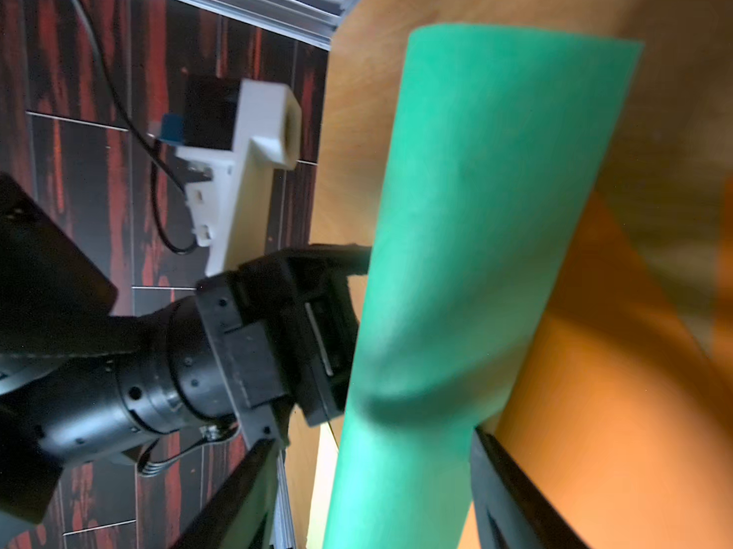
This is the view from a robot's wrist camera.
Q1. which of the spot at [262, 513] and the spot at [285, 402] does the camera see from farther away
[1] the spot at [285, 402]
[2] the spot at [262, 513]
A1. [1]

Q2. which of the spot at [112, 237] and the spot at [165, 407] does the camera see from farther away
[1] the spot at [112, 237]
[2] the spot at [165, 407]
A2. [1]

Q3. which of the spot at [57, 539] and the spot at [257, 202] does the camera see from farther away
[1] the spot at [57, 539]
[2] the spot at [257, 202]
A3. [1]

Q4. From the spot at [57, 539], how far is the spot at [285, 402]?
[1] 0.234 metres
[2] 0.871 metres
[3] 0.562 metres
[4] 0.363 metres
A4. [2]

